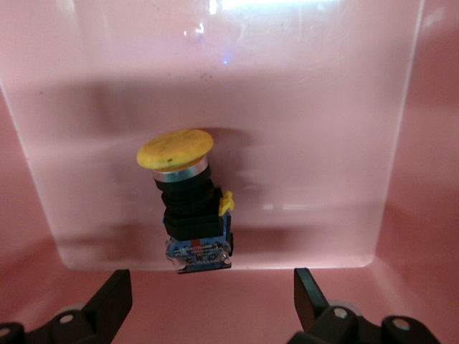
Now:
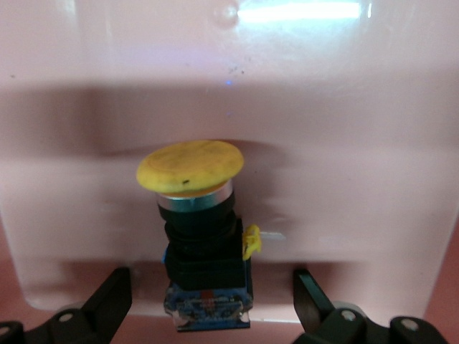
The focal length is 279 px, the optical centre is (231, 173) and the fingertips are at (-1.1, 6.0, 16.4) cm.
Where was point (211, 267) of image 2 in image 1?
[196, 221]
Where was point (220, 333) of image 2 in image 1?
[210, 274]
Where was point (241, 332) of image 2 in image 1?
[226, 272]
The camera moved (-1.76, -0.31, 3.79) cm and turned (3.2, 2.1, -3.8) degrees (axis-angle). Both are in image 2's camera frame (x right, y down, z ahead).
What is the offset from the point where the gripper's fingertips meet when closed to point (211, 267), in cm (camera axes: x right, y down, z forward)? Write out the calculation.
Same point in image 1: (196, 221)
Lens distortion: small
Without the rotation = (196, 221) rotated by (-3.2, -2.1, 3.8) degrees = (181, 235)
Disparity in y = 235 - 267 = -32 px
Pixels from centre = 235 - 173 = 62 px
Depth = (focal length * move down - pixels from centre * move ahead) / disparity = (279 * (-0.31) - 62 * 3.79) / (-32) = (-86.49 - 234.98) / (-32) = -321.47 / (-32) = 10.0 cm
Right of the camera = (x - centre x) * depth / focal length = (211 - 231) * 10.0 / 279 = -0.7 cm
Down from the camera = (y - centre y) * depth / focal length = (267 - 173) * 10.0 / 279 = 3.4 cm
Offset = (right, down, depth) - fingertips = (-0.7, 3.4, 10.0) - (-1.1, 6.0, 16.4) = (0.4, -2.6, -6.4) cm
Would closing now pinch that exact spot? no
